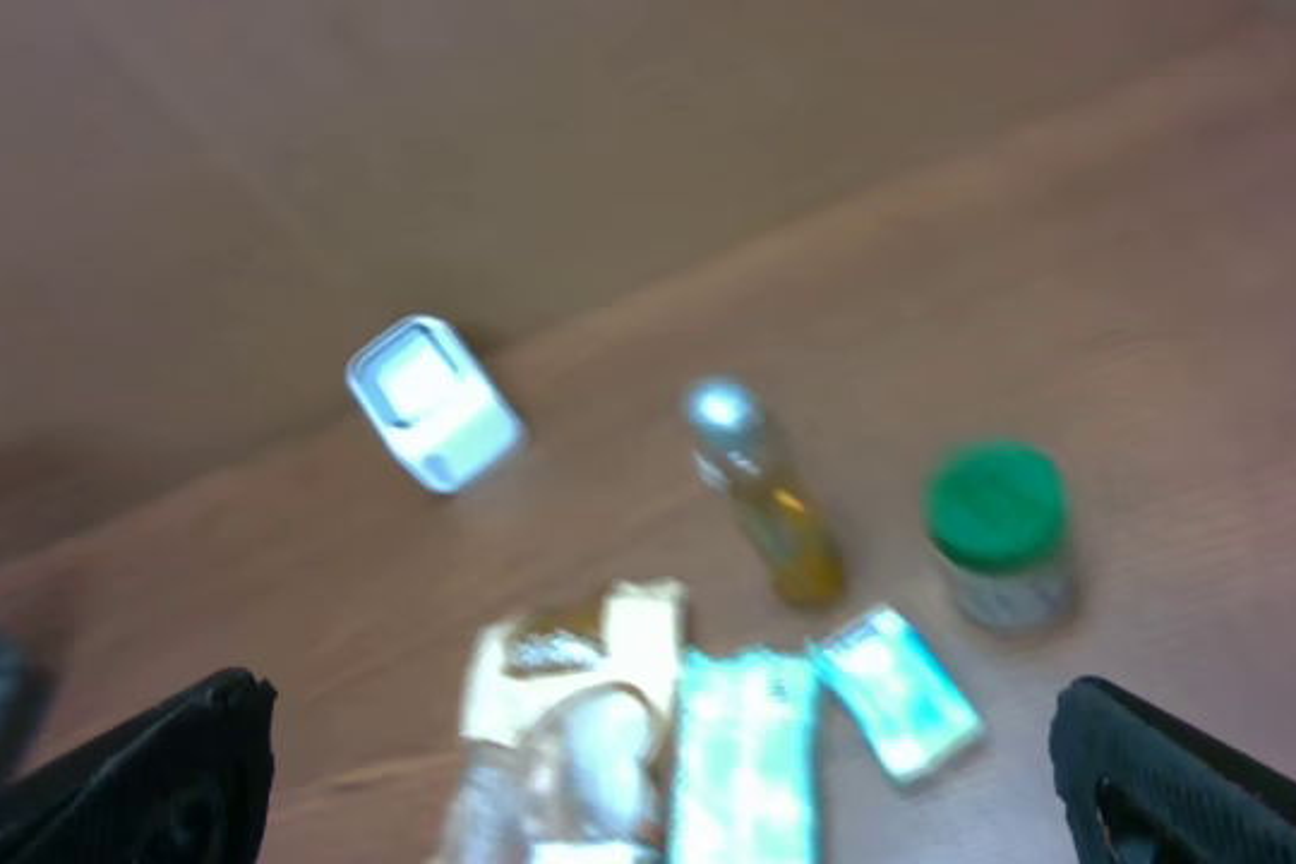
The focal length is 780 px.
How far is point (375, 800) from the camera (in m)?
0.497
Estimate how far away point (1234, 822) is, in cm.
6.5
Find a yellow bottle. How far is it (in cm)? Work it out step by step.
Position in the image: (745, 457)
Opposite edges: (736, 508), (798, 476)
Apparent size = √((798 - 736)² + (508 - 476)²) = 70 px
True size ≈ 3.6 cm
Depth = focal length · true size / apparent size = 780 · 3.6 / 70 = 40.1 cm
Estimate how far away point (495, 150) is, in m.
0.613
